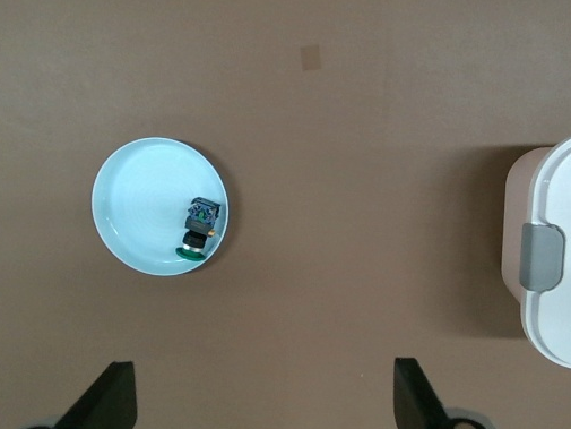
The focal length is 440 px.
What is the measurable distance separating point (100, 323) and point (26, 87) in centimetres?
34.0

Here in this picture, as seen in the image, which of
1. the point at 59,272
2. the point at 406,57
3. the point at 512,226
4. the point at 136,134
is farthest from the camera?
the point at 59,272

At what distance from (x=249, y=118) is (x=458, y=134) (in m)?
0.264

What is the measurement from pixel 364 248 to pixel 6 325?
53.6cm

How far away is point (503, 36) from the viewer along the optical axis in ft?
1.674

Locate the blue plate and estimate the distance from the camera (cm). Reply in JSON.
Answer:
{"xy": [139, 209], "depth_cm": 59.8}

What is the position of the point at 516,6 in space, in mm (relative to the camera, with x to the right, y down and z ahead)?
(274, -247, 503)

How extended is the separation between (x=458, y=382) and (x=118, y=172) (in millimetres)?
542

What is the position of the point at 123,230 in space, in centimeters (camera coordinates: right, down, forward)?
(-22.1, 2.1, 60.5)

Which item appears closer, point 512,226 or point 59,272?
point 512,226

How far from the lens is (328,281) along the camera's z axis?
0.591 metres

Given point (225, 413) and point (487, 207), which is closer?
point (487, 207)

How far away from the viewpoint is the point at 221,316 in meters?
0.617

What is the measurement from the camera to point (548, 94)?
0.517 metres

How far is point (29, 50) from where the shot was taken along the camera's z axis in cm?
57.4

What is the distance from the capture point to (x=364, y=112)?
1.786 ft

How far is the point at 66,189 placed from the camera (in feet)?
1.988

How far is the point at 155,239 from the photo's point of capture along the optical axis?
603 mm
